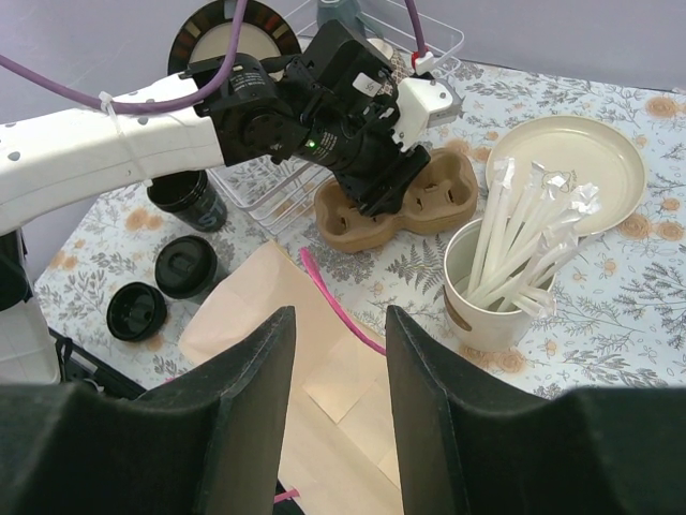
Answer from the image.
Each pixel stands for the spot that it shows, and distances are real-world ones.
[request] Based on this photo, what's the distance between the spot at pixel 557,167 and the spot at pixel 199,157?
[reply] Around 49.0cm
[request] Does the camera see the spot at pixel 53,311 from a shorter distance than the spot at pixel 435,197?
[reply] Nope
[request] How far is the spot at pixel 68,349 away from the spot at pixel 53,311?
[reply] Around 9.6cm
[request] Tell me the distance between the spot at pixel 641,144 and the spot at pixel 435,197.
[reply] Around 29.8cm
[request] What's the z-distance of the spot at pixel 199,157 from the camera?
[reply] Around 33.5cm
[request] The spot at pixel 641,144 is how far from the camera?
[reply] Around 58.2cm
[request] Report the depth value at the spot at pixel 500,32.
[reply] Around 66.4cm
